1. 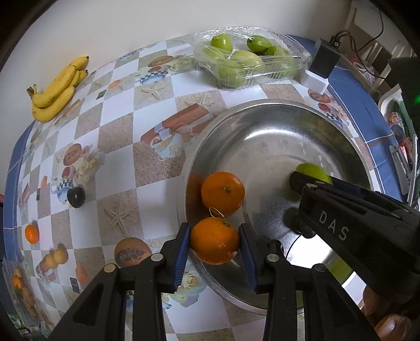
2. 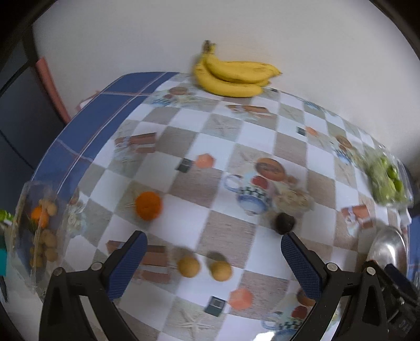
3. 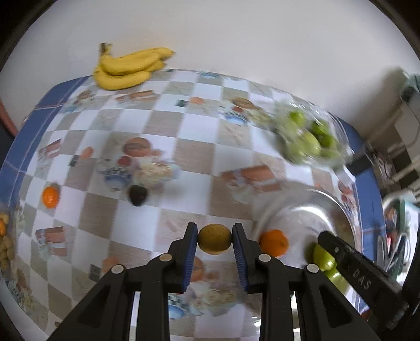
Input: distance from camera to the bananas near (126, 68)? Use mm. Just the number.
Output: 264
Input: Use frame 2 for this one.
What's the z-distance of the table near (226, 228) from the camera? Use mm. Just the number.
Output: 201
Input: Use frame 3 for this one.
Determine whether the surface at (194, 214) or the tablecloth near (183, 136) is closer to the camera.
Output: surface at (194, 214)
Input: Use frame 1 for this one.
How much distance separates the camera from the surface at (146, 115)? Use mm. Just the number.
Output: 200
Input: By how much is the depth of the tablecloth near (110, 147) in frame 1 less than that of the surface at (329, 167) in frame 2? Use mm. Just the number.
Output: 56
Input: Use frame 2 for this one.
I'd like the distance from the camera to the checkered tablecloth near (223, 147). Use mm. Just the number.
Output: 260
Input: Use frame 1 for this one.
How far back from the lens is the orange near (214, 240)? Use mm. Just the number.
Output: 98
